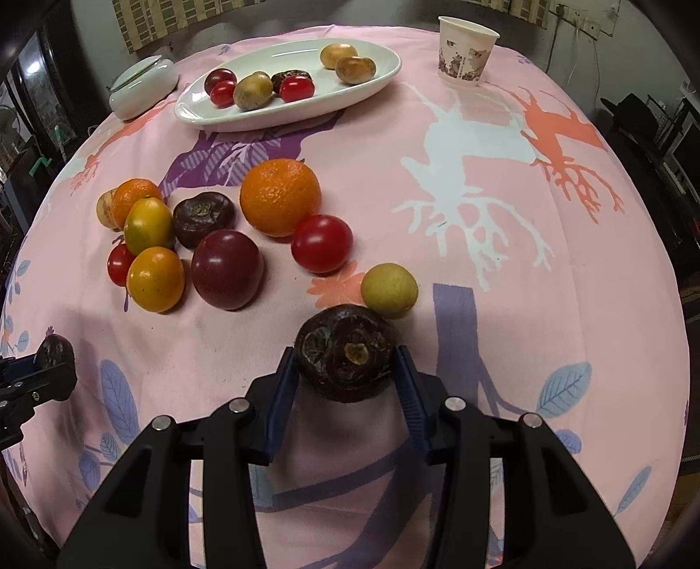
is the camera less than 20 centimetres away from the point at <518, 313>
[A] Yes [B] No
[A] Yes
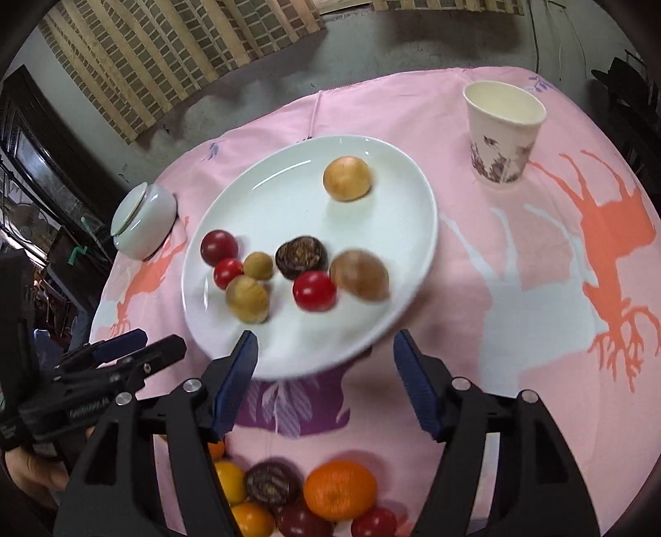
is the camera less than 10 centimetres away from the point at <392, 250>
[A] No [B] Yes
[A] No
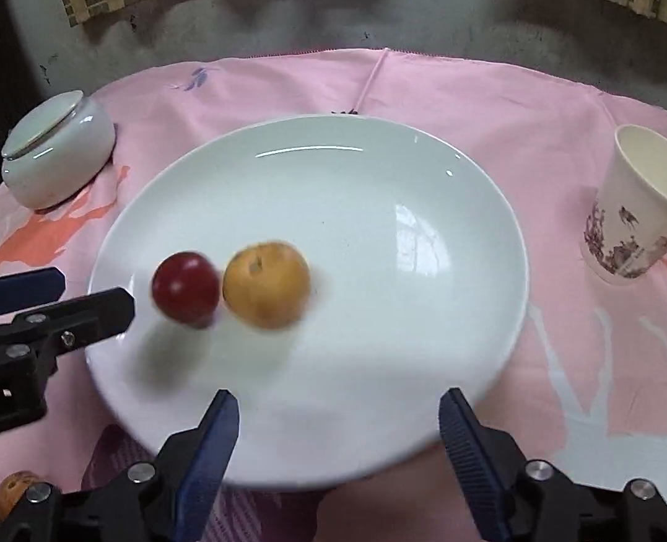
is the camera less than 40 centimetres away from the point at <65, 65>
[A] Yes [B] No
[B] No
